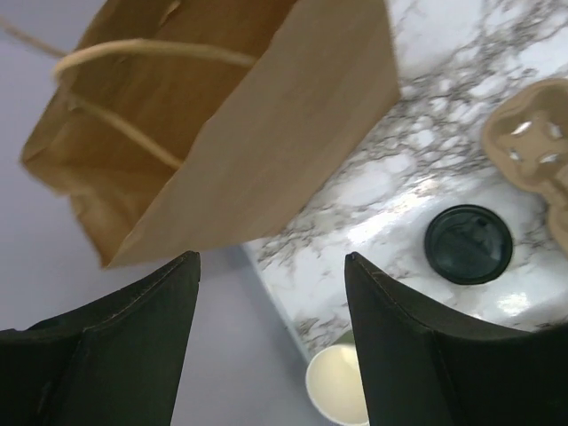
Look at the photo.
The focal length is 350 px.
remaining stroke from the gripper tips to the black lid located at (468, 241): 154 millimetres.
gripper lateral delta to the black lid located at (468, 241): Right 217 millimetres.
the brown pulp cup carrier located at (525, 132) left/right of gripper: Right.
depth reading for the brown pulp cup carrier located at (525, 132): 396 millimetres.
